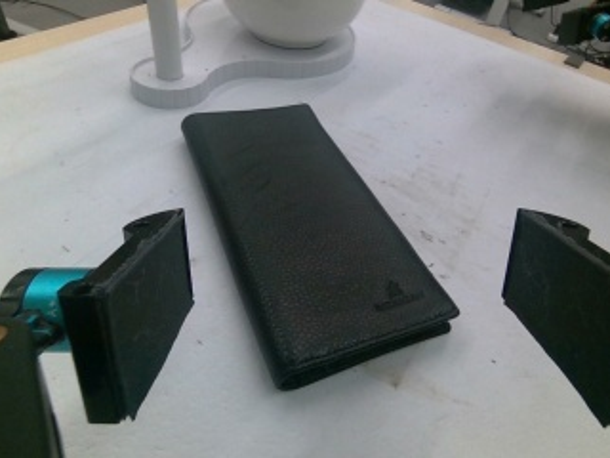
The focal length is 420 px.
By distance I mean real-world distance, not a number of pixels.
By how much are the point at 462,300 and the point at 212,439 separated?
14.3 centimetres

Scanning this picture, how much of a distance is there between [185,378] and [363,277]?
9.2 cm

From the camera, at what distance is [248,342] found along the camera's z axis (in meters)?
0.19

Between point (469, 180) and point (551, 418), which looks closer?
point (551, 418)

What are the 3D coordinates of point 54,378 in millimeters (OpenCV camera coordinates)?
(-102, 61, 168)

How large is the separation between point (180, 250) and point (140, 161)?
0.622 feet

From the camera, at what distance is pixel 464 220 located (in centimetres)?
27.0

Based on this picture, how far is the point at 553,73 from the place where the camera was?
1.535 feet

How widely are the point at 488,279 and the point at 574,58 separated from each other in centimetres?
48.9

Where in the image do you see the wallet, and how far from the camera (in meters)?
[317, 237], 0.216 meters

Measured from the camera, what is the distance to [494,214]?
0.912 feet

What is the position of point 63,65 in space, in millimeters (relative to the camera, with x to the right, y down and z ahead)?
(-194, -131, 334)

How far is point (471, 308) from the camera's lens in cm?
22.1

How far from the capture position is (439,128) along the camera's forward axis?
345mm

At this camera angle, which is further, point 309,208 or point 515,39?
point 515,39

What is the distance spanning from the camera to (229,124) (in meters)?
0.27

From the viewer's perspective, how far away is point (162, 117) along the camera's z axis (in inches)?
11.94

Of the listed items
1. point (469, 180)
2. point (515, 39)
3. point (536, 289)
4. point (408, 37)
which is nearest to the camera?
point (536, 289)
